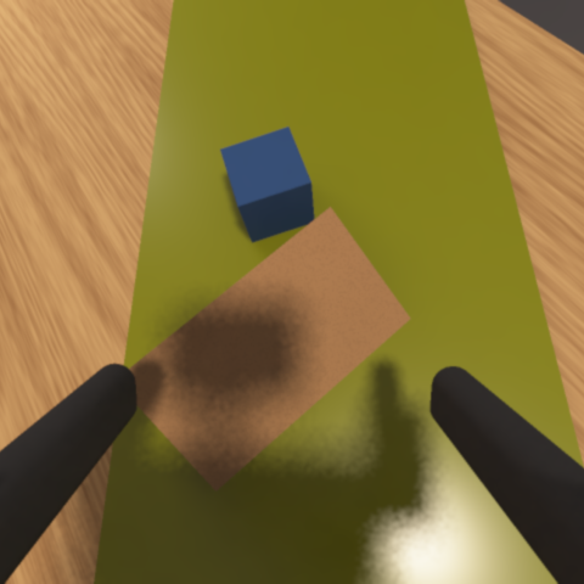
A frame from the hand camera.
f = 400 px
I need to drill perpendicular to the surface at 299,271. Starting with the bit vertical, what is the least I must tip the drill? Roughly 31 deg.
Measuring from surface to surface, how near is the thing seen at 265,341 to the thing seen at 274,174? Roughly 1.5 centimeters.
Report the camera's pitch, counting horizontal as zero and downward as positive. Roughly 68 deg.
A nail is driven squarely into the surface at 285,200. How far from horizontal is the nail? Roughly 0 deg.
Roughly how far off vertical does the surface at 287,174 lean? Roughly 90 deg.
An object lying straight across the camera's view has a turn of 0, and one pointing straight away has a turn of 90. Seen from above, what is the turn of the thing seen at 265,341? Roughly 40 deg.
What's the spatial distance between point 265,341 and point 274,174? Roughly 7.8 centimeters.
